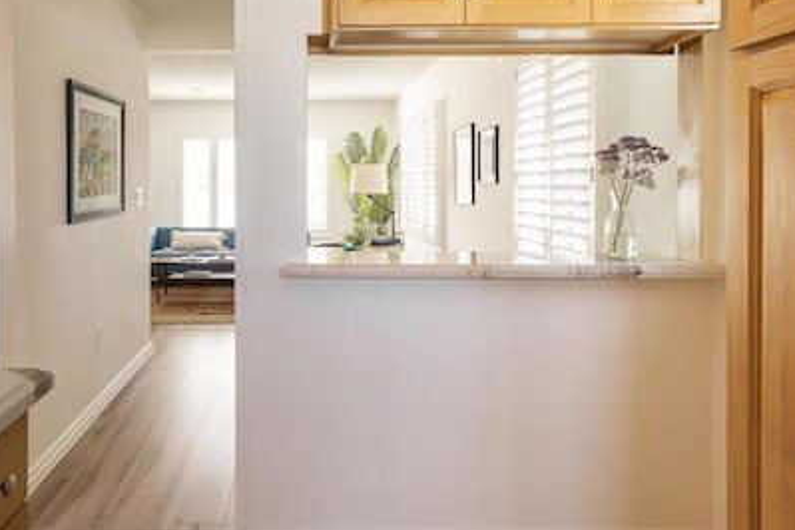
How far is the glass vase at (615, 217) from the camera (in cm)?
245.6
